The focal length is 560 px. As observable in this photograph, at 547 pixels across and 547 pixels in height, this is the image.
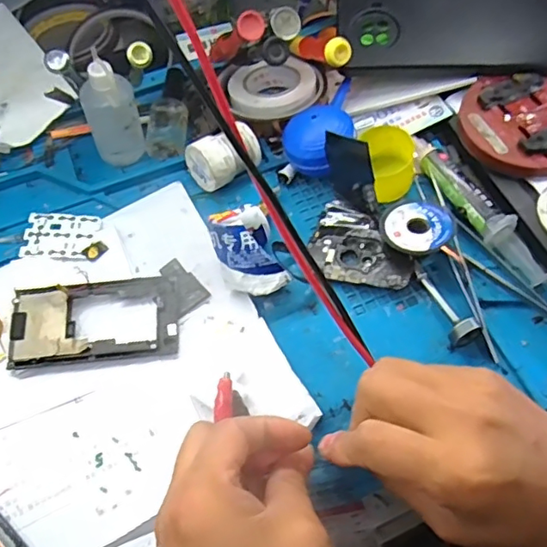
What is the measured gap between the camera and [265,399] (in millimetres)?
322

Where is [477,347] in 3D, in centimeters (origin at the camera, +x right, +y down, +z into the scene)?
(12.1, 4.4, 33.3)

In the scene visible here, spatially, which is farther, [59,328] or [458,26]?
[458,26]

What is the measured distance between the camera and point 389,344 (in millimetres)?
342

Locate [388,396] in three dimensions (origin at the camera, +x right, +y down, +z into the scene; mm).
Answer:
(54, 58, 265)

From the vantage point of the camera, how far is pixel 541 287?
351 millimetres

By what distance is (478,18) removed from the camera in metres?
0.409

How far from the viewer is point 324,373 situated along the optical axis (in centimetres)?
33.3

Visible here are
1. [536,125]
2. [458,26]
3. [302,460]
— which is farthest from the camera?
[458,26]

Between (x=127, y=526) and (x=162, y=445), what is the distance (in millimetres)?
44

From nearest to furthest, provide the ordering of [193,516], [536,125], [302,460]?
[193,516] < [302,460] < [536,125]

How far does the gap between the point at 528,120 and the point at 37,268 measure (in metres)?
0.338

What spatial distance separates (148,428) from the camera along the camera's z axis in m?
0.316

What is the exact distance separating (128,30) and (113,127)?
0.135 meters

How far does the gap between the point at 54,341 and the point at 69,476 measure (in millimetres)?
79

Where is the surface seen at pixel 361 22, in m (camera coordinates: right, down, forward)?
(0.065, -0.185, 0.415)

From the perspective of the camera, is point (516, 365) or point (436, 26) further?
point (436, 26)

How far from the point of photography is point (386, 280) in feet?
1.146

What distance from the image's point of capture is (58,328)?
0.341 metres

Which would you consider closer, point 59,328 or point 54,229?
point 59,328

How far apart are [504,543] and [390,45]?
32.9 centimetres

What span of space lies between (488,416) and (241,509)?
113mm

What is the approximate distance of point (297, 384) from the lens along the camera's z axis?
0.322 meters
